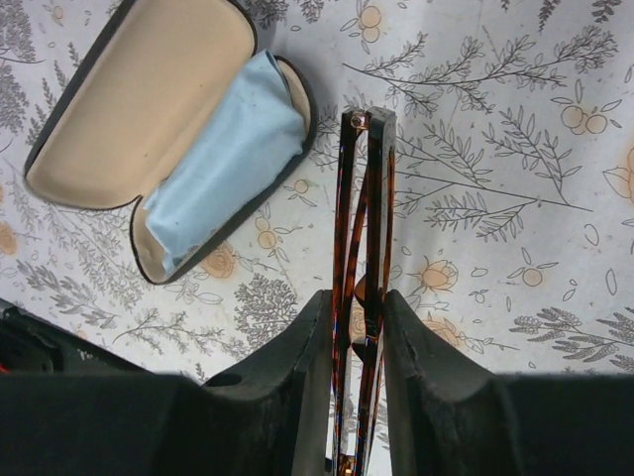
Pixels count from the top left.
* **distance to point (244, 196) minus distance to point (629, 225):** 0.07 m
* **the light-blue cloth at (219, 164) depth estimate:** 0.24 m
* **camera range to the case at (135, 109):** 0.25 m
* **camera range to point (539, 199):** 0.19 m
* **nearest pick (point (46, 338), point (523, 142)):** point (523, 142)
